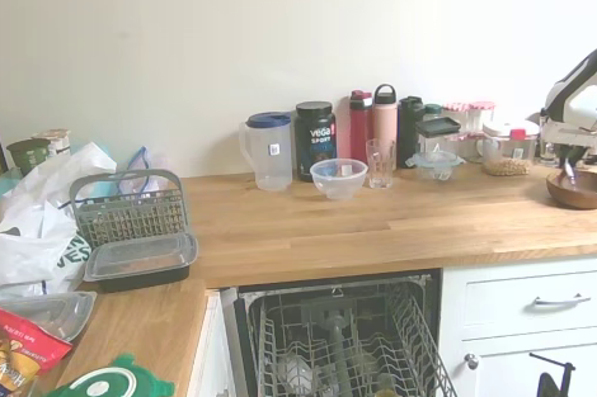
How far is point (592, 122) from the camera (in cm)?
111.7
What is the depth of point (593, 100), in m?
1.103
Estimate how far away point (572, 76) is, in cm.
105.6
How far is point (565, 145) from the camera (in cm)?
132.8
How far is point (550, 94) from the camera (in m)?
1.146
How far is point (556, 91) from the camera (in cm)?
112.0
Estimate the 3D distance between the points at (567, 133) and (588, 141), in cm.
6.3
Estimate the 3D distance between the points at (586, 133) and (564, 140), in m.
0.051
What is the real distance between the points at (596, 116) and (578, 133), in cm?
18.8
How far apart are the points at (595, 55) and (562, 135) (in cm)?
35.4
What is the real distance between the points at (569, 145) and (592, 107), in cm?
24.0
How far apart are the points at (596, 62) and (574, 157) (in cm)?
45.5
